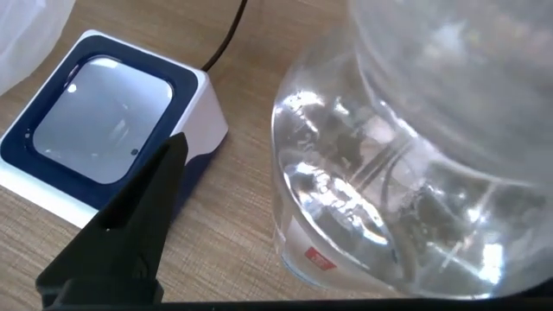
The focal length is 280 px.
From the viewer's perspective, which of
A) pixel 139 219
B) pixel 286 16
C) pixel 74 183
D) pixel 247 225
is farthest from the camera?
pixel 286 16

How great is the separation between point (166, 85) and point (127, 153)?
0.142ft

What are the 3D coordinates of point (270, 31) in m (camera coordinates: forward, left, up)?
(0.271, 0.005, 0.122)

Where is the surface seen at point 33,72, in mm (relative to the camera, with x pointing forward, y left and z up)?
(243, 209, 74)

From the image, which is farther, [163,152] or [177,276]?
[177,276]

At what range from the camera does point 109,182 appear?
14.5cm

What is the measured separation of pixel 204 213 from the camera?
7.82 inches

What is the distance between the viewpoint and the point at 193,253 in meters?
0.188

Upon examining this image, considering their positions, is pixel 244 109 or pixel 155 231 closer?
pixel 155 231

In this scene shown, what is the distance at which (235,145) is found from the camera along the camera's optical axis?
0.718 ft

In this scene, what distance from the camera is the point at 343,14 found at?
0.910 ft

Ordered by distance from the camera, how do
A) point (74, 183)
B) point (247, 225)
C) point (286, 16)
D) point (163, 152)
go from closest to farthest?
point (163, 152) < point (74, 183) < point (247, 225) < point (286, 16)

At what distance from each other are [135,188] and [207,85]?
0.090 metres

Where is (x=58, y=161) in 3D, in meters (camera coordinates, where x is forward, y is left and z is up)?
(0.151, 0.116, -0.002)

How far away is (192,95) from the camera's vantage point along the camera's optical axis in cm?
15.8

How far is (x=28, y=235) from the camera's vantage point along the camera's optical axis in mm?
193

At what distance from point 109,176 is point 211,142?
6.7 centimetres

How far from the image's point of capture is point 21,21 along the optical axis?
0.695ft

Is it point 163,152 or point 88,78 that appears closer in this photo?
point 163,152

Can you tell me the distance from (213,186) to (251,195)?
0.094ft

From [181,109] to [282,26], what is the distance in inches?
6.58

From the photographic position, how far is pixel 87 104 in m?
0.161

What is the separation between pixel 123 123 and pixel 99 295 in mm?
116
